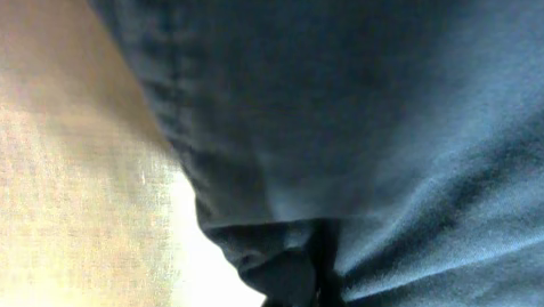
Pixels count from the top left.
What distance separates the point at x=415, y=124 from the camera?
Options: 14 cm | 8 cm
8 cm
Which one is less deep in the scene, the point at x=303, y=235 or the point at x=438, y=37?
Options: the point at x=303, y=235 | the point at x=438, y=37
the point at x=438, y=37
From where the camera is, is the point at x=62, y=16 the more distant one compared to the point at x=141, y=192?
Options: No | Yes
No
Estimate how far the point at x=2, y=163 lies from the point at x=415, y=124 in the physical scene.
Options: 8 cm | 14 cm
8 cm
